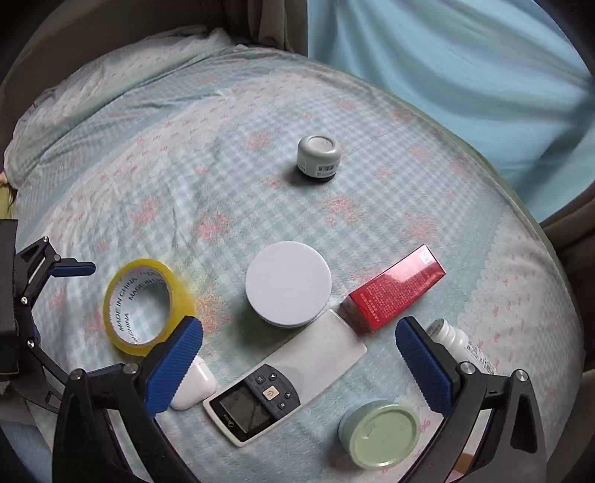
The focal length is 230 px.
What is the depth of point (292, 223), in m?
0.249
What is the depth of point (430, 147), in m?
0.341
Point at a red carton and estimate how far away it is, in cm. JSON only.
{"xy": [394, 290], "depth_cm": 18.9}
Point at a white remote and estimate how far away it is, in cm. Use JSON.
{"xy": [283, 379], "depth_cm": 17.5}
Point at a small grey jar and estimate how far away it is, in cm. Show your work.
Location: (319, 158)
Edges: (296, 154), (340, 159)
Size in pixels = sqrt((340 - 296)^2 + (159 - 154)^2) = 44 px
Real size ≈ 5.3 cm
Depth = focal length * real size / size in pixels = 230 * 5.3 / 44 = 27.7 cm
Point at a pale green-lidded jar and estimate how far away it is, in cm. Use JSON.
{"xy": [379, 433], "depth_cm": 12.8}
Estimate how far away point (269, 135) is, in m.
0.316
